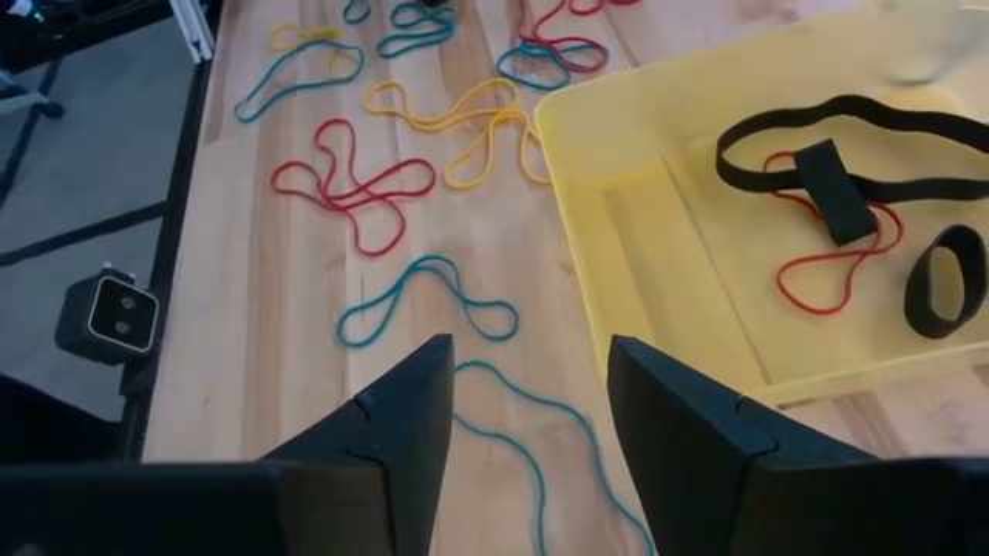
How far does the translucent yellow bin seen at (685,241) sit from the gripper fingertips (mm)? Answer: 213
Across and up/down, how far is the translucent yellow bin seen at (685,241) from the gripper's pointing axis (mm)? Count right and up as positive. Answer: (101, -29)
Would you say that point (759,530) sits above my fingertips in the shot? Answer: no
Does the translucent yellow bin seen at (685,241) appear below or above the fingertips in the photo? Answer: above
